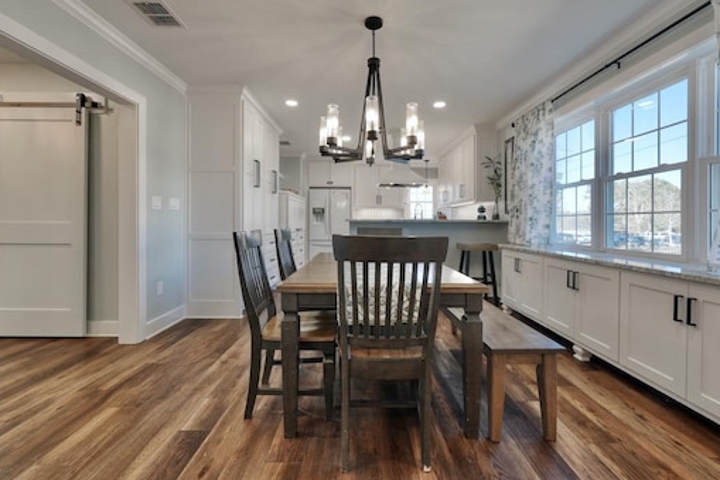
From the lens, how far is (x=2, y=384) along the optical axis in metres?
2.25

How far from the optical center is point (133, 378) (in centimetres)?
235

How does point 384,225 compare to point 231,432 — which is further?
point 384,225

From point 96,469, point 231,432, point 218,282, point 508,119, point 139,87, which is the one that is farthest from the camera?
point 508,119

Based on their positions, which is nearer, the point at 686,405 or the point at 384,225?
the point at 686,405

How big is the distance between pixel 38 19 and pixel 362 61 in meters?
2.20

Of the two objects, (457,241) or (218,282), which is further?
(457,241)

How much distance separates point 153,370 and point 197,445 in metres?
1.08

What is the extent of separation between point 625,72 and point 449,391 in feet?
8.82

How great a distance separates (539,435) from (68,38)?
3.64 metres

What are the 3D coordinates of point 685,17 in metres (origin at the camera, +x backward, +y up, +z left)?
(-2.12, 1.39, -2.03)

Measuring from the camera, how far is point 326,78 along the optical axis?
3364 millimetres

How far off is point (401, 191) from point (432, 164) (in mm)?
936

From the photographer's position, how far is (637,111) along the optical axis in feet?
8.83

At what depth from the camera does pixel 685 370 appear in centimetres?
187

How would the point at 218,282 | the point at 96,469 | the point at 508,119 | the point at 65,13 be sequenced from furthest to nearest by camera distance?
the point at 508,119 → the point at 218,282 → the point at 65,13 → the point at 96,469

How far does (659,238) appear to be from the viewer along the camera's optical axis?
2.50m

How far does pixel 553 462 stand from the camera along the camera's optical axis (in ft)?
5.13

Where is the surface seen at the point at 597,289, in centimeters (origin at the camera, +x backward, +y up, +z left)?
(-253, -35, -170)

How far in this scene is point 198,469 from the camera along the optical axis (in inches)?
59.2

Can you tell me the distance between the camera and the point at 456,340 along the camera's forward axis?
3.10m

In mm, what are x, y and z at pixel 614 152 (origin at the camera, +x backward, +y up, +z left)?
(-2959, 759, -2173)

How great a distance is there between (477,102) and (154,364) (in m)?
4.14
